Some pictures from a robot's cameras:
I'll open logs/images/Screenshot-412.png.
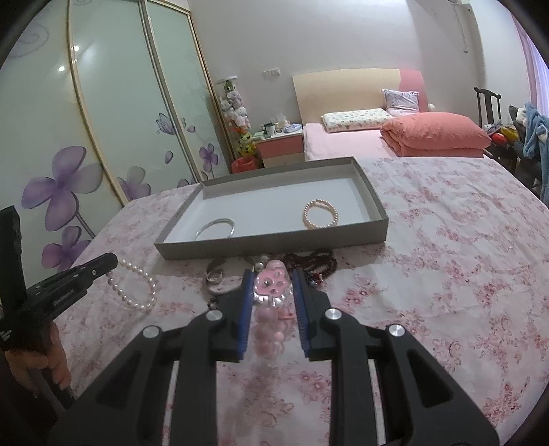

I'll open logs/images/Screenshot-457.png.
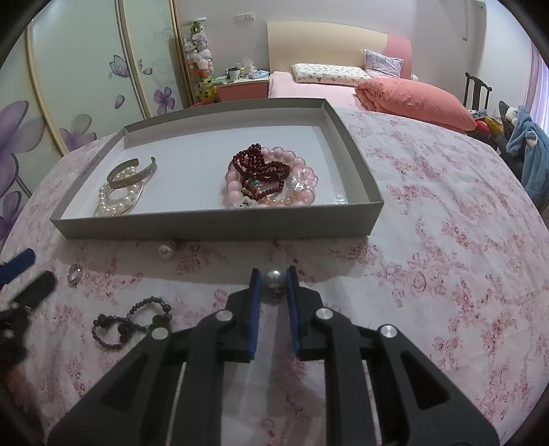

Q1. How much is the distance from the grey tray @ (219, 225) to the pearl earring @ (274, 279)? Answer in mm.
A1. 48

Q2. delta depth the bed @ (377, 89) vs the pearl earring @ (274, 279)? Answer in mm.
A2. 749

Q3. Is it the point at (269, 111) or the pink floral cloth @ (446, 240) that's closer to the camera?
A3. pink floral cloth @ (446, 240)

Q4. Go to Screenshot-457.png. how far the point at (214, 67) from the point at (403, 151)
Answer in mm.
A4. 2170

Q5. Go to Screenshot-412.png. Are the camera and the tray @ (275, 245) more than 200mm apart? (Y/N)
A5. Y.

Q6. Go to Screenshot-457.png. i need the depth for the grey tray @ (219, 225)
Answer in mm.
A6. 132

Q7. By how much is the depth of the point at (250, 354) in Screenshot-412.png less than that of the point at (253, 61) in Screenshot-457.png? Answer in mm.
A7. 1444

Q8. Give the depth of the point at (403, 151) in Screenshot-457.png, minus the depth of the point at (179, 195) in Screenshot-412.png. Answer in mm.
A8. -299

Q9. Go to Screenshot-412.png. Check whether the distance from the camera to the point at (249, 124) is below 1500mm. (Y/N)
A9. N.

